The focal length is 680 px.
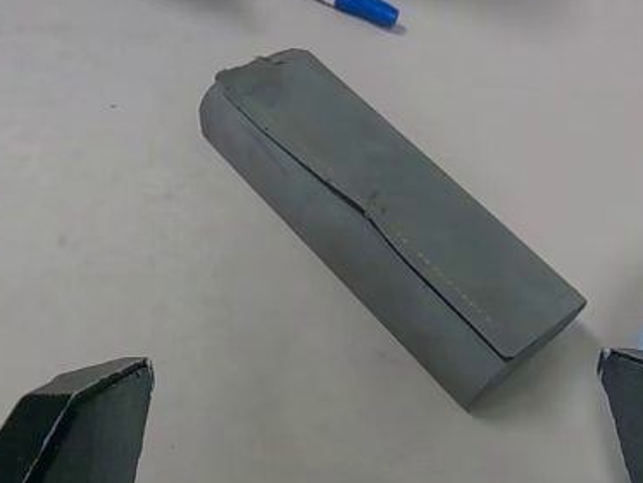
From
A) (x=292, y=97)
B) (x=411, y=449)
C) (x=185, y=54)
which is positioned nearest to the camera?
(x=411, y=449)

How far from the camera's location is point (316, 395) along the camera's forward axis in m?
0.210

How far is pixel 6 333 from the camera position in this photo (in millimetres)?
203

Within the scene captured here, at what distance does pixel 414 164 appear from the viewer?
0.248 m

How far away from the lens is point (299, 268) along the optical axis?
0.242 metres

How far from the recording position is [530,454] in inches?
8.36

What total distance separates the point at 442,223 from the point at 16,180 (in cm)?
15.2

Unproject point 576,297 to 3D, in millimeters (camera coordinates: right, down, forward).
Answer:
(83, 19, 223)

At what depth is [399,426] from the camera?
0.686 ft

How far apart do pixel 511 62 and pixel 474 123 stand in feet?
0.188

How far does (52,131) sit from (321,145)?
0.344 feet

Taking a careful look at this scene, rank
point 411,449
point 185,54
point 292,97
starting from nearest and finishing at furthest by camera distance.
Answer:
1. point 411,449
2. point 292,97
3. point 185,54

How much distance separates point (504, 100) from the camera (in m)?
0.329

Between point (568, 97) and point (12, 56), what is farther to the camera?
point (568, 97)

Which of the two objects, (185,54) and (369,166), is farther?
(185,54)

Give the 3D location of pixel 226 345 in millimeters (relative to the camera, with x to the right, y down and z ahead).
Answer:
(-31, 34, 216)

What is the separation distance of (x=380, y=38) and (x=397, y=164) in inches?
4.69

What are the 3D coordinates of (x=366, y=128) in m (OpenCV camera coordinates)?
(0.016, -0.041, 0.255)

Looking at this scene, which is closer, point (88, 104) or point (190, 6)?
point (88, 104)

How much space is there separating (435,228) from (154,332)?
0.098 meters

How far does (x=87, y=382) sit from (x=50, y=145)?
0.641ft

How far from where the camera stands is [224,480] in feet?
0.612

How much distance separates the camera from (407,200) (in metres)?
0.235
